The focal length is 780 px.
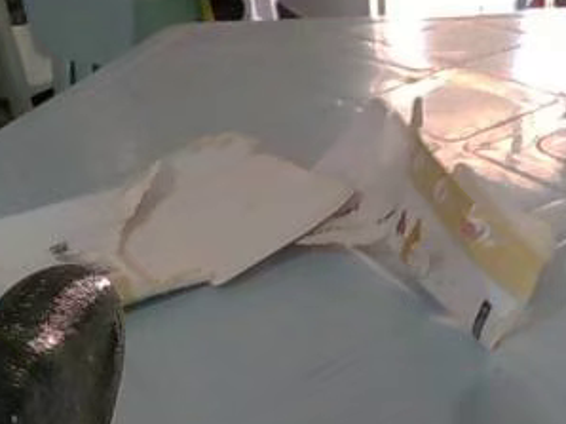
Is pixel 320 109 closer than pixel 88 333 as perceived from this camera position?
No

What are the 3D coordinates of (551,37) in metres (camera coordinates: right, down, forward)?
(0.235, -0.152, 0.670)

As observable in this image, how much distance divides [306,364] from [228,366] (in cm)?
2.7

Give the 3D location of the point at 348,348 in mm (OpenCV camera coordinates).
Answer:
(23, 49, 271)

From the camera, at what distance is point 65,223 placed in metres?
0.371

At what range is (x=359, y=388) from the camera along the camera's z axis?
25.1 centimetres

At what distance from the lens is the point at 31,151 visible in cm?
51.1

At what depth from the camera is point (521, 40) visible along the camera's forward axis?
0.666m

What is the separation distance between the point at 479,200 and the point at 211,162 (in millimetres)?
181

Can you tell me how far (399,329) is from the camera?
28.0cm

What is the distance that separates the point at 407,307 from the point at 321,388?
57mm

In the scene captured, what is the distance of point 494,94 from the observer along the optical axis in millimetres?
531

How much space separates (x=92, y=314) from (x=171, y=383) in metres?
0.177

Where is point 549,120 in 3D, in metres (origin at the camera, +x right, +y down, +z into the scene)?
(0.165, -0.056, 0.473)

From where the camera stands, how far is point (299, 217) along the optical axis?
1.122 ft

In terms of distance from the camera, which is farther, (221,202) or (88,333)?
(221,202)

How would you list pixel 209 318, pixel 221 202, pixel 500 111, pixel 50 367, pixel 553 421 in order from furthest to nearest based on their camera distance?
1. pixel 500 111
2. pixel 221 202
3. pixel 209 318
4. pixel 553 421
5. pixel 50 367

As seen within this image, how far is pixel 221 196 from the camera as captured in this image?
0.382 metres

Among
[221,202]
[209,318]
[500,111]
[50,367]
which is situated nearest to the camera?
[50,367]

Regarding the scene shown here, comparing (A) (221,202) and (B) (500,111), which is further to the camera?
(B) (500,111)

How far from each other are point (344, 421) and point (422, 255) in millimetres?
81

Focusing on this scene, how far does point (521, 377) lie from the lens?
248mm
